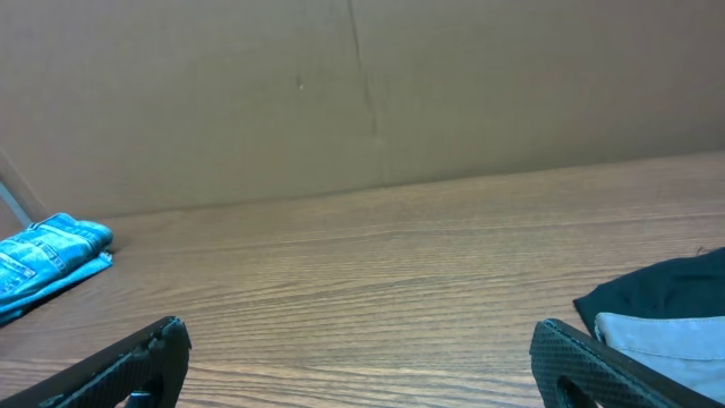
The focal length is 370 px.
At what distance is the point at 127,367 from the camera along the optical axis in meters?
0.071

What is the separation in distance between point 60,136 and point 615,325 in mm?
936

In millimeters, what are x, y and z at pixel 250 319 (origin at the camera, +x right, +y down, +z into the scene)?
(-119, 128, 404)

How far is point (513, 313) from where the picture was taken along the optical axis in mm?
333

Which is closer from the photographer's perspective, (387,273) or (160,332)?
(160,332)

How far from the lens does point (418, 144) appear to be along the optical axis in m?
0.599

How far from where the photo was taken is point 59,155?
0.753 meters

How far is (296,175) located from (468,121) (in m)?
0.309

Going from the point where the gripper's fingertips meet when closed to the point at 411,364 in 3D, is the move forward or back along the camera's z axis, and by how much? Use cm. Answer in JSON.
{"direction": "forward", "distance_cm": 21.2}

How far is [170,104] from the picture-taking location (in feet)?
2.088

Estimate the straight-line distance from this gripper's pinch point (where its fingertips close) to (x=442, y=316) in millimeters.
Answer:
274

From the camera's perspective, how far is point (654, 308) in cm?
28.9

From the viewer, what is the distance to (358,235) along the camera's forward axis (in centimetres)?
52.0

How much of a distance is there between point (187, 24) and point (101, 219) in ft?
1.682

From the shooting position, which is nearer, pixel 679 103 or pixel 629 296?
pixel 629 296

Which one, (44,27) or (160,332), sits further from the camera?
(44,27)

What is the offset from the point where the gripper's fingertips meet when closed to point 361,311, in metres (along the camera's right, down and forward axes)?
(0.003, 0.077, 0.283)

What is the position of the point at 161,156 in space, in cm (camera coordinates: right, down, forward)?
(-38.0, -8.7, 70.2)

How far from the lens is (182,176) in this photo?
716 millimetres

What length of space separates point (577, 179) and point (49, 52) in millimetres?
885

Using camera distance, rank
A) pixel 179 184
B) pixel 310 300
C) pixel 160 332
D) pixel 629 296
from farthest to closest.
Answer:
pixel 179 184 → pixel 310 300 → pixel 629 296 → pixel 160 332

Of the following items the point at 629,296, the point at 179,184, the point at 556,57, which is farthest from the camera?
the point at 179,184

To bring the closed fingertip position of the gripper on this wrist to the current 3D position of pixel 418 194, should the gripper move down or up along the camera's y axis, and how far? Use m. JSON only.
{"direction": "up", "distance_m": 0.048}

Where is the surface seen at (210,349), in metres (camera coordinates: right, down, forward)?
(-0.152, 0.150, 0.373)

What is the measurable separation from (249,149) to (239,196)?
0.111 meters

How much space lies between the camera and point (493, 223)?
18.55 inches

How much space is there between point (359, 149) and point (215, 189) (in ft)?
1.005
